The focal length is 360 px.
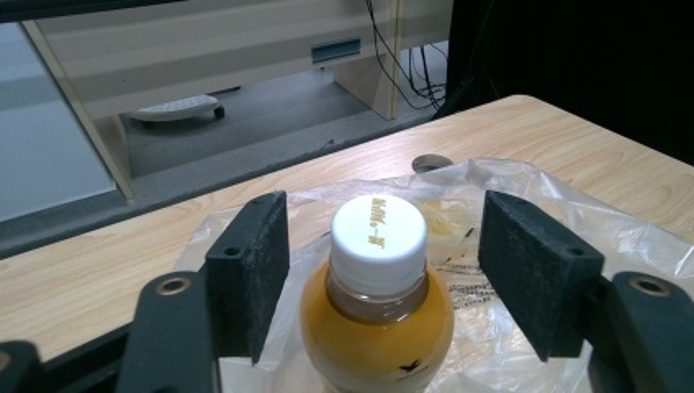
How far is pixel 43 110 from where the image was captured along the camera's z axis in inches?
41.21

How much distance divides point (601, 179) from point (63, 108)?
1348 millimetres

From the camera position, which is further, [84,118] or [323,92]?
[323,92]

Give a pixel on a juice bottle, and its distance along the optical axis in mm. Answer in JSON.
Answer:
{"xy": [377, 315], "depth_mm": 112}

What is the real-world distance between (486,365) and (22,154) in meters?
1.41

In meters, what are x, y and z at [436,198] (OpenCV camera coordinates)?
(0.067, 0.002, 0.263)

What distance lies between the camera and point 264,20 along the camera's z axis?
1216mm

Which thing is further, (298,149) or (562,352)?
(298,149)

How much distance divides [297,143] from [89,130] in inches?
30.10

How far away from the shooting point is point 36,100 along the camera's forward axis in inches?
40.34

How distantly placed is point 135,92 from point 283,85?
101.3 cm

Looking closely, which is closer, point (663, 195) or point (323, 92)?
point (663, 195)

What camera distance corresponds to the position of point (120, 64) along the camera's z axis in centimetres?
110.1

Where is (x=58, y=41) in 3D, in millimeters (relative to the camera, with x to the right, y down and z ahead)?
(-812, -435, 993)

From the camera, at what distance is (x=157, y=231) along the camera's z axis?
1.128ft

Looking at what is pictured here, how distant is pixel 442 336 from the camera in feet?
0.40

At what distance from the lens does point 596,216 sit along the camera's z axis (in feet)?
0.78

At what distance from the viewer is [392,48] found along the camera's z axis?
4.912ft
